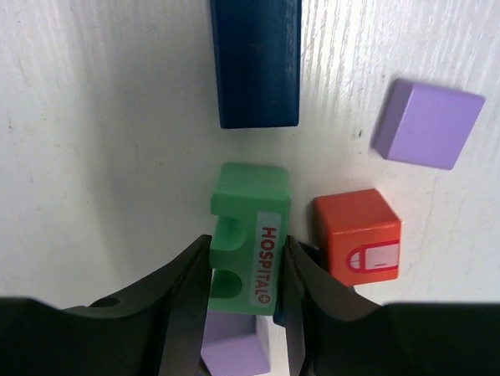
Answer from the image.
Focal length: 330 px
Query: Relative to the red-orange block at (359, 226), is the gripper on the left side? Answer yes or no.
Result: Yes
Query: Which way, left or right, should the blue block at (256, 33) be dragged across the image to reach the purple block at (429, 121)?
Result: Right
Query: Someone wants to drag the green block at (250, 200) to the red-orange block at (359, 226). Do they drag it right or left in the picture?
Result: Right
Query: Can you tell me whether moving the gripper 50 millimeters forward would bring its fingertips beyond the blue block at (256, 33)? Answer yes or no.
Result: Yes
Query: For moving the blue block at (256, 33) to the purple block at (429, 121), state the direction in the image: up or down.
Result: Down
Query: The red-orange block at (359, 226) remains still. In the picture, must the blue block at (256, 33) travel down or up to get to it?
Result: Down
